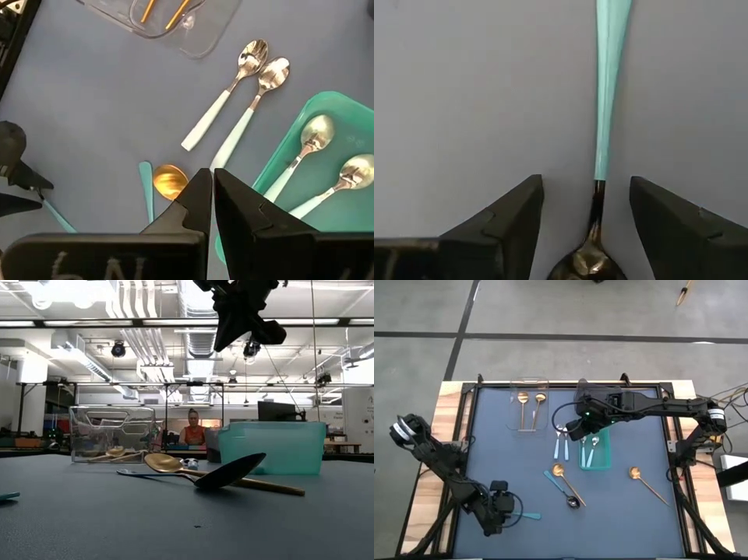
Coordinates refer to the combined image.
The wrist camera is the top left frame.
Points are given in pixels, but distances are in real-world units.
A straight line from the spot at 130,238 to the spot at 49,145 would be 45.4 cm long.
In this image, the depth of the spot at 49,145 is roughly 43.0 cm.
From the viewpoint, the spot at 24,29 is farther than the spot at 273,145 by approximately 15.9 cm.
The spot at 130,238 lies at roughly 3.5 cm from the camera.
